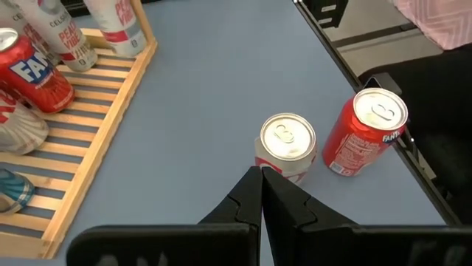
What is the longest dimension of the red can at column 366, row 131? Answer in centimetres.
12.7 cm
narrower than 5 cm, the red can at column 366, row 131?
No
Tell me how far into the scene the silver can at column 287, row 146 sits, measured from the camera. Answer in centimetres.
23.3 cm
